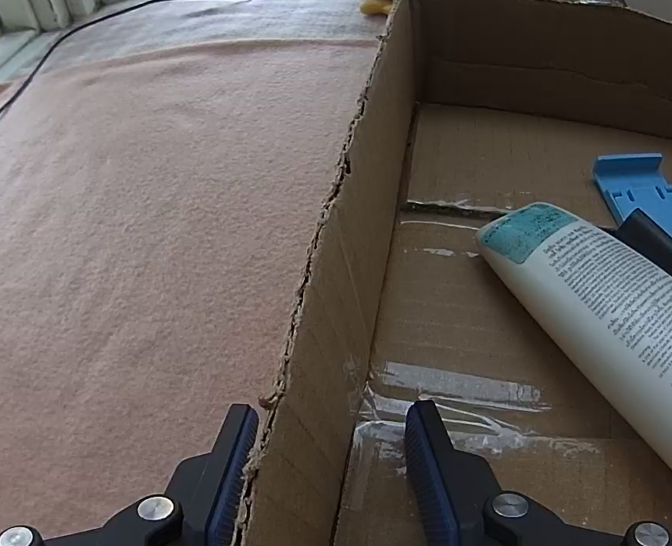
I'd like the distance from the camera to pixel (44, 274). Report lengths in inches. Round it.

7 in.

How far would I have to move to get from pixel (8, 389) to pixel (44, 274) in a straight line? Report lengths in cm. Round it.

6 cm.

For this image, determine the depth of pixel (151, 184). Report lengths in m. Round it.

0.21 m.

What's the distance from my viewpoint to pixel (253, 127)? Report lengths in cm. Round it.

23 cm.

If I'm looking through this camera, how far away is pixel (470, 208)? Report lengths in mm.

176 mm.

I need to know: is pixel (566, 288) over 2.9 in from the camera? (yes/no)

Yes.

